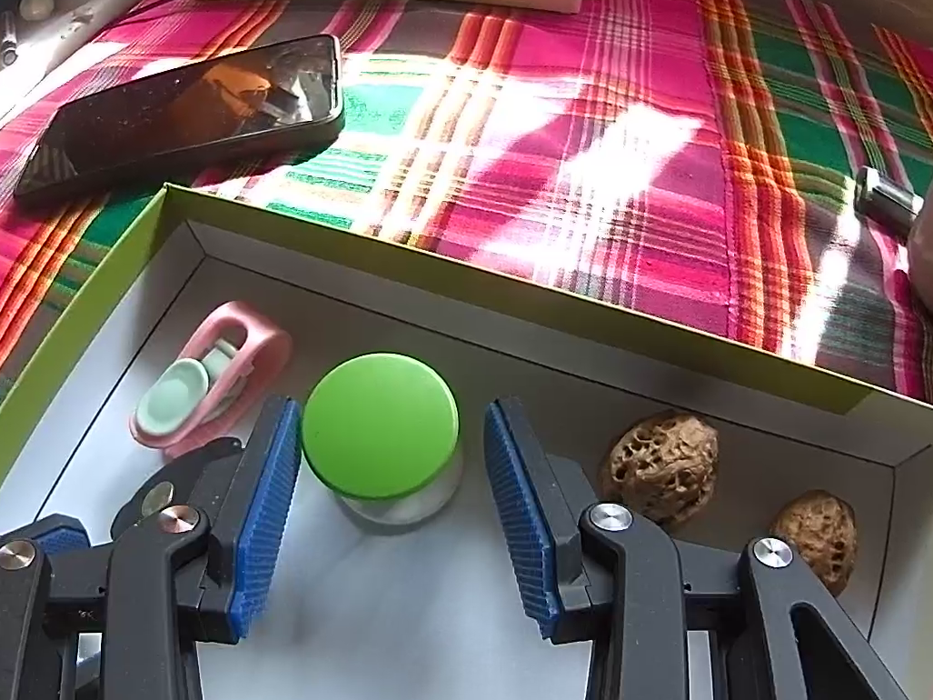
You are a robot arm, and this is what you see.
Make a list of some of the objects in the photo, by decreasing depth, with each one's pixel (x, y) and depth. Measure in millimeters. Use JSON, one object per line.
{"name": "black smartphone", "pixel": [282, 96], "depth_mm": 223}
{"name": "pink and mint clip", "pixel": [226, 367], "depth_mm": 138}
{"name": "green round lid jar", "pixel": [380, 430], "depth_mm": 113}
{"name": "brown walnut", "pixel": [663, 469], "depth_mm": 99}
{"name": "brown walnut", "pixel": [820, 525], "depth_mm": 87}

